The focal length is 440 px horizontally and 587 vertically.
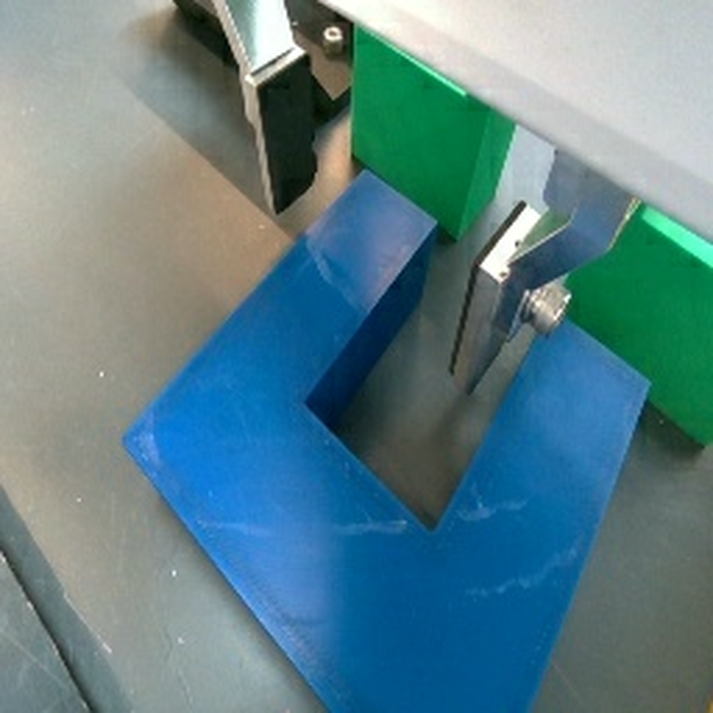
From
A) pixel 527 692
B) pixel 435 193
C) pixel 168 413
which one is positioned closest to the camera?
pixel 527 692

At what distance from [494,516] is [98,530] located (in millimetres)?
112

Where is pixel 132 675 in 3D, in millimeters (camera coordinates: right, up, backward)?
(-57, -63, -113)

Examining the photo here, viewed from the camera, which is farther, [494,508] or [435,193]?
[435,193]

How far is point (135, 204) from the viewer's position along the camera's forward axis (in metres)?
0.183

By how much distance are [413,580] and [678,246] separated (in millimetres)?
102

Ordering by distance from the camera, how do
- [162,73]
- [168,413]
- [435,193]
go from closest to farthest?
[168,413] < [435,193] < [162,73]

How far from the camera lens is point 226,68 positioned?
0.738ft

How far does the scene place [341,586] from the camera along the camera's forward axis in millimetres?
95

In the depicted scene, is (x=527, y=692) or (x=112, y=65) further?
(x=112, y=65)

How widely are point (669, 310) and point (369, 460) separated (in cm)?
9.8

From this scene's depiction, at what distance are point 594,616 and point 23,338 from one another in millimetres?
199

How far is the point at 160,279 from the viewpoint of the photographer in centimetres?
16.7

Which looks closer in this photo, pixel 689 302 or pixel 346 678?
pixel 346 678

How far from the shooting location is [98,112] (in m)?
0.207

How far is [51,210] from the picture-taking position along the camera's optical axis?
0.592 ft

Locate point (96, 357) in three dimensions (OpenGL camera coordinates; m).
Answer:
(-0.089, -0.001, -0.152)

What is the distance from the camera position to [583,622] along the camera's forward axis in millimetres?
121

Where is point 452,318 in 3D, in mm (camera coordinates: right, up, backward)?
(39, 10, -163)

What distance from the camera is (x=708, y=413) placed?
0.137m

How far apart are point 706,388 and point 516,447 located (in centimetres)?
7.4

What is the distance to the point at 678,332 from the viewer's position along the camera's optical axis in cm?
13.2
